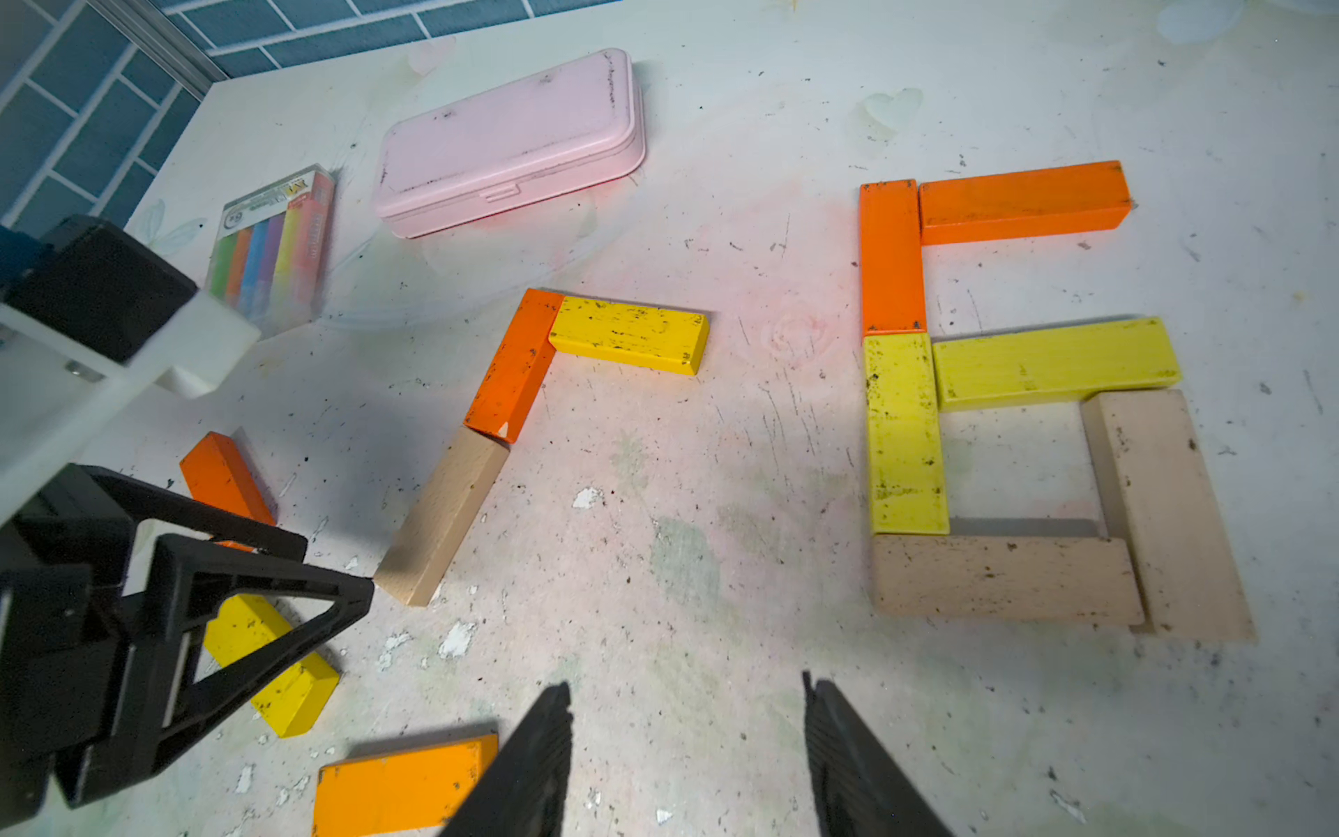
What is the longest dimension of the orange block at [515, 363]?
0.089 metres
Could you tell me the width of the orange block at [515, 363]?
0.032 metres
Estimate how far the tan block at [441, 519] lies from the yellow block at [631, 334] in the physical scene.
0.139 metres
